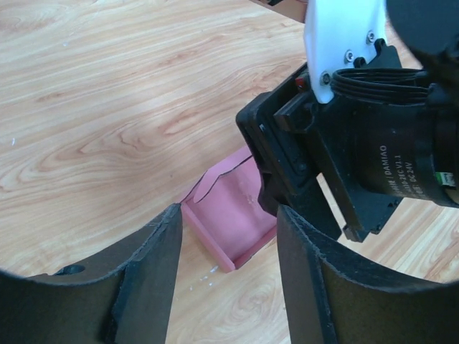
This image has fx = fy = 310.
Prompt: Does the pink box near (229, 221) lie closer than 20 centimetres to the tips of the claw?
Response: Yep

